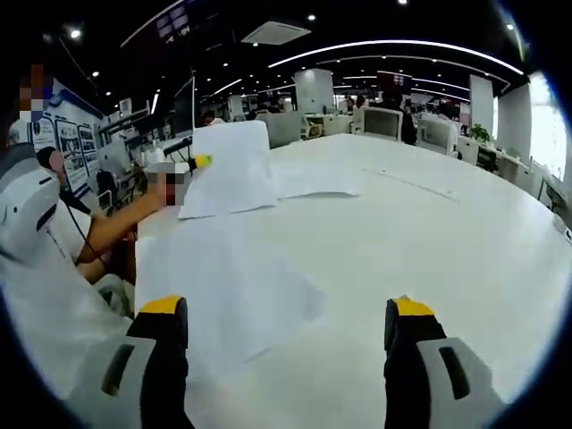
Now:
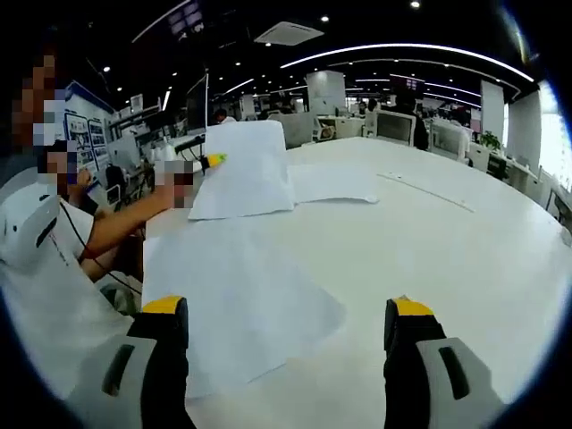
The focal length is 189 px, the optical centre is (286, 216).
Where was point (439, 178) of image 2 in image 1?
[424, 171]
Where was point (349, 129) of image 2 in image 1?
[336, 126]
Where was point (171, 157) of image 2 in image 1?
[160, 160]
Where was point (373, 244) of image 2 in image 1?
[355, 235]
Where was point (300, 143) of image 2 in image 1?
[288, 141]
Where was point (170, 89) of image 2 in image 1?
[158, 92]
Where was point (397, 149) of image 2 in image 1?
[384, 145]
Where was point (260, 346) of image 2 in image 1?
[246, 333]
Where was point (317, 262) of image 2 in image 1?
[300, 253]
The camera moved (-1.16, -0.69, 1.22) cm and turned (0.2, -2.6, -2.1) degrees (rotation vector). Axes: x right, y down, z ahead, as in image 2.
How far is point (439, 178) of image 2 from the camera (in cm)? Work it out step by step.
In image 1: (424, 171)
Lens distortion: too large to triangulate
Estimated depth ~ 43.8 cm
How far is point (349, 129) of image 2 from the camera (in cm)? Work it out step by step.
In image 1: (336, 126)
Lens distortion: too large to triangulate
Estimated depth ~ 328.5 cm
